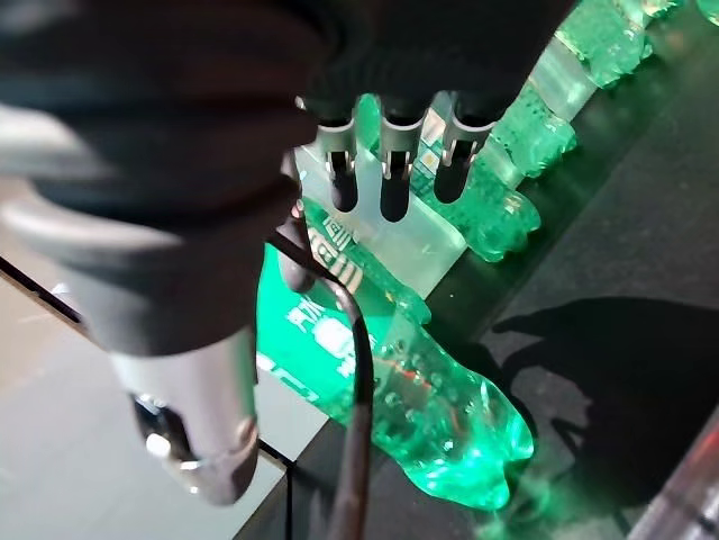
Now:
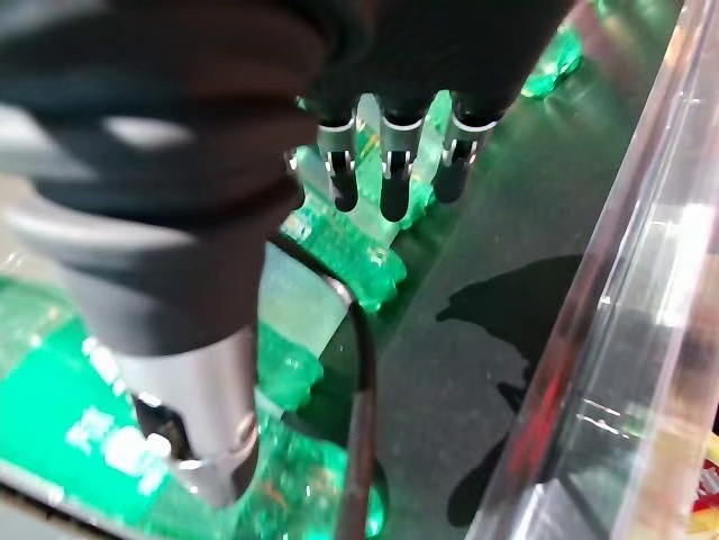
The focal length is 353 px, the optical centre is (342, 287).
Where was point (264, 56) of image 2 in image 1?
on the gripper
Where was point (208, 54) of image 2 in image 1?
on the gripper
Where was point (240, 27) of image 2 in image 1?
on the gripper
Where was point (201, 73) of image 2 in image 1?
on the gripper
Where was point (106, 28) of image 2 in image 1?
on the gripper
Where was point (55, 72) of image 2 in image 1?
on the gripper
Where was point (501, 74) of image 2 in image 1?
on the gripper
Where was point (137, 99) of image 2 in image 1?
on the gripper
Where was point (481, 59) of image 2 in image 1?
on the gripper
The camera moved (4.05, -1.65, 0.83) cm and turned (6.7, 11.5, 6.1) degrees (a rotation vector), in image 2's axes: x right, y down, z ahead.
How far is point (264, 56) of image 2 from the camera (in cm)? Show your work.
In image 1: it moves with the camera, so can't triangulate
Depth by eye ≈ 4.7 cm
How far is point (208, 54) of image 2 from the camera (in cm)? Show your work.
In image 1: it moves with the camera, so can't triangulate
Depth by eye ≈ 4.2 cm
